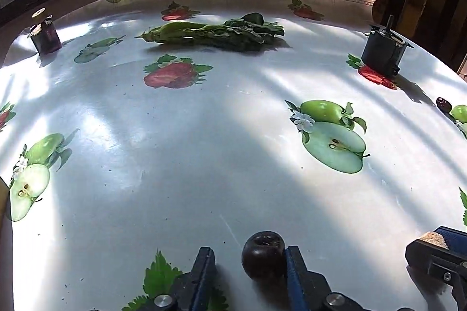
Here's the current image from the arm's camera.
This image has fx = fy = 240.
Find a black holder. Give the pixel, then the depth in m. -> <383, 53>, 0.266 m
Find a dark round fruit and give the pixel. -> <264, 260>
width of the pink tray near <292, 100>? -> I don't see a pink tray.
